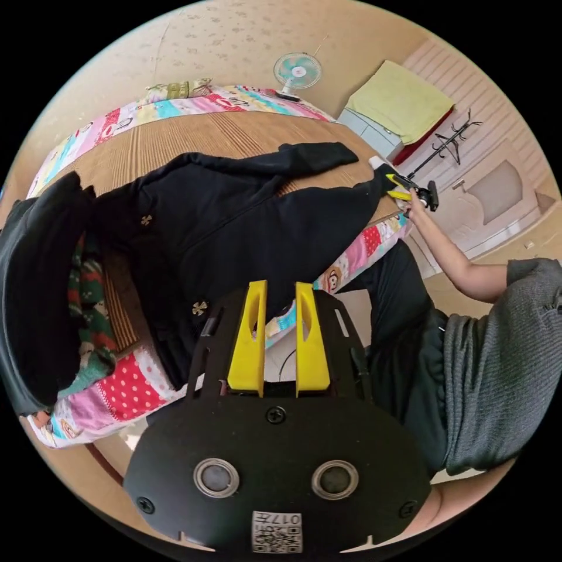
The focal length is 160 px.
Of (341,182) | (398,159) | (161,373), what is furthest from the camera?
(398,159)

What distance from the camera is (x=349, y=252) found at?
1.487ft

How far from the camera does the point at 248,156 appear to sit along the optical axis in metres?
0.473

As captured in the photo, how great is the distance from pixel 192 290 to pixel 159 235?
0.138 metres

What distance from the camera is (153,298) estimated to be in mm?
237

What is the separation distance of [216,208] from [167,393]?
38.1 cm

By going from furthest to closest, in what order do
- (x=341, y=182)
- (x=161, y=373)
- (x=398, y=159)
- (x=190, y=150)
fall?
(x=398, y=159) > (x=341, y=182) > (x=190, y=150) > (x=161, y=373)

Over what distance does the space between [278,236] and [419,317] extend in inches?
20.82

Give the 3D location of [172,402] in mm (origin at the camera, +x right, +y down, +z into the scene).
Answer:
(-217, 225, 234)

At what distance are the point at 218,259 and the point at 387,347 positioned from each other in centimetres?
51.9

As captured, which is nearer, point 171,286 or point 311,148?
point 171,286

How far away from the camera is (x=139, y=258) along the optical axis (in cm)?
23.6

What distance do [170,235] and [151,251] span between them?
49 millimetres

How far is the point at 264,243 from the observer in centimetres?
33.8

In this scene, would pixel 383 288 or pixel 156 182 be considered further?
pixel 383 288

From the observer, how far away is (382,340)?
494mm

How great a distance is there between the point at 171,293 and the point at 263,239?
20.9cm

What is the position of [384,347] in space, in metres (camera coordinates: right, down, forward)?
(0.319, 0.187, 0.440)

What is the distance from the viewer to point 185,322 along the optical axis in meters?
0.249

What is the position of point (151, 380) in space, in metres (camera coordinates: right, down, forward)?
(-0.231, 0.163, 0.205)

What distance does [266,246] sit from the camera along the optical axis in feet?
1.109

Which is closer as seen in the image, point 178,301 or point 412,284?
point 178,301

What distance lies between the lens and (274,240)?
13.64 inches
